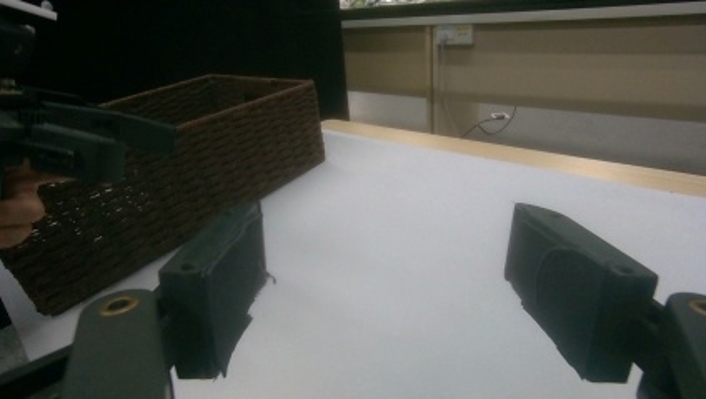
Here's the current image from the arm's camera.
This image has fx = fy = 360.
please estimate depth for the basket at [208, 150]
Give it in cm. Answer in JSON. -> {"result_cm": 40.6}
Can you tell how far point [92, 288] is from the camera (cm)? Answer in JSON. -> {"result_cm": 34.5}
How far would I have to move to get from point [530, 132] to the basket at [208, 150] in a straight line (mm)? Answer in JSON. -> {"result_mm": 2386}
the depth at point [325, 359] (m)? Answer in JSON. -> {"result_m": 0.264}
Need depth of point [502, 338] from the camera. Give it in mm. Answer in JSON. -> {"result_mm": 263}
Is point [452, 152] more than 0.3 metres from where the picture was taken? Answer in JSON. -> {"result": true}
